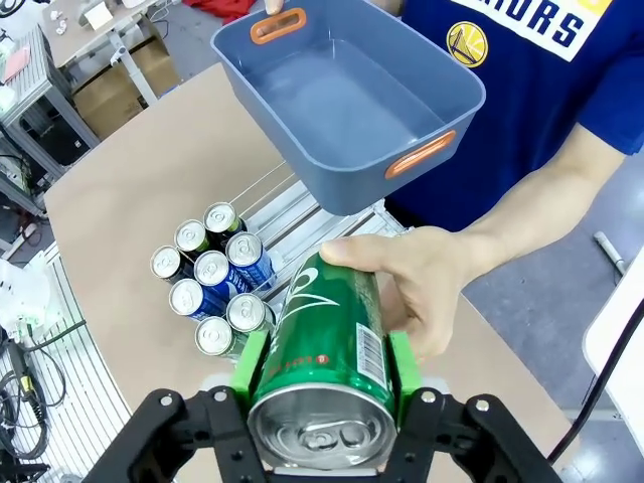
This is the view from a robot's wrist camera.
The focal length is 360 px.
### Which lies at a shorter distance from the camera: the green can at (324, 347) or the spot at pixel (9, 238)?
the green can at (324, 347)

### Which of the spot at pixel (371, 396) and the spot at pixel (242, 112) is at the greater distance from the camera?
the spot at pixel (242, 112)

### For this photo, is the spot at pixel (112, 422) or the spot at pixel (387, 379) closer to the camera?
the spot at pixel (387, 379)

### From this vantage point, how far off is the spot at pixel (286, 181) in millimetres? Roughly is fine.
695 millimetres

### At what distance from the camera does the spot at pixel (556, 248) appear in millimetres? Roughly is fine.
1540 millimetres

